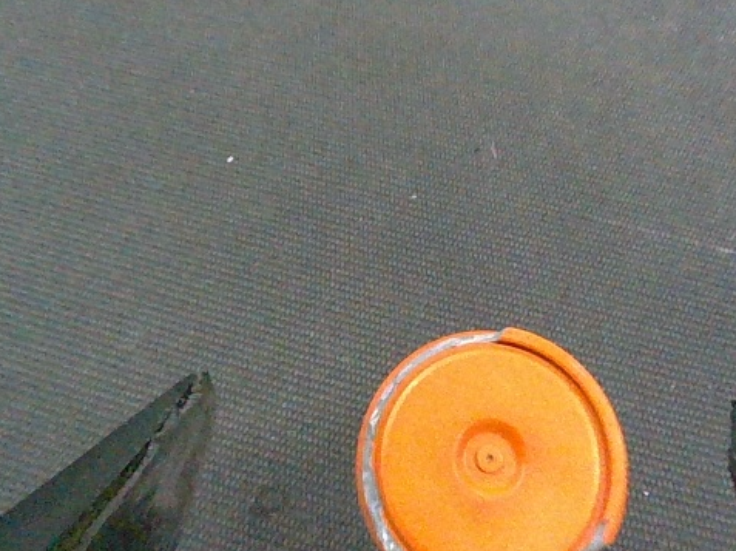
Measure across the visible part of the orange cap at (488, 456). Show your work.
True size ≈ 4.0 cm
Edge pixels: (358, 456), (625, 456)
Size in pixels = 625 - 358 = 267 px
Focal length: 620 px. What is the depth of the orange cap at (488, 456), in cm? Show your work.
Distance from the camera = focal length × true size / size in pixels = 620 × 4.0 / 267 = 9.3 cm
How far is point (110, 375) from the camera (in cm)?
18.4
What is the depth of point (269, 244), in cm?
20.4
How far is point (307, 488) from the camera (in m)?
0.17
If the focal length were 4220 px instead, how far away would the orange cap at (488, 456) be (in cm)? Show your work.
Distance from the camera = focal length × true size / size in pixels = 4220 × 4.0 / 267 = 63.2 cm
